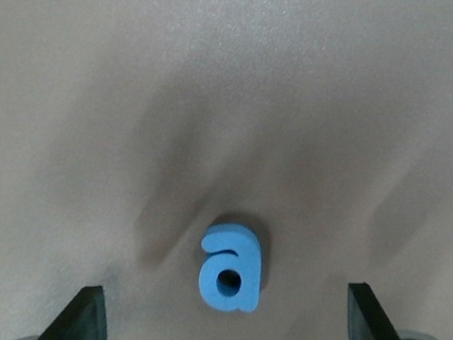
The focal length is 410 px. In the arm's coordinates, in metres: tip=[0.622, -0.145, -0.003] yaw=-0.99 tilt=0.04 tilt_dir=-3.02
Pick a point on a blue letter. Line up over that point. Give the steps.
Blue letter: pixel (232, 269)
Spot straight below the gripper: (227, 290)
Offset right in the picture ≈ 0.002 m
Offset up in the picture ≈ 0.006 m
Picture right, in the arm's axes = (cos(yaw), sin(yaw)) = (cos(-0.99), sin(-0.99)) = (0.549, -0.836)
Picture up, in the arm's axes = (-sin(yaw), cos(yaw)) = (0.836, 0.549)
Move = offset right × picture right + offset up × picture up = 0.002 × (0.549, -0.836) + 0.006 × (0.836, 0.549) = (0.006, 0.002) m
New position = tip + move = (0.622, -0.145) + (0.006, 0.002) = (0.628, -0.143) m
Length of the move = √(0.006² + 0.002²) = 0.006 m
Lined up before the move (within 0.02 m)? 0.006 < 0.02, so yes
